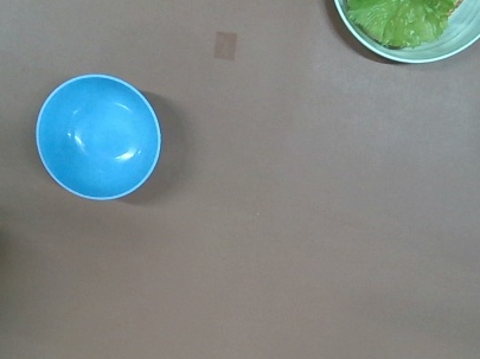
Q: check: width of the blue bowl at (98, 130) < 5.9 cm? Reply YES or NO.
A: NO.
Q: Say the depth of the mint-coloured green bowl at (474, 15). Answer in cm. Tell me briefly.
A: 50.7 cm or so.
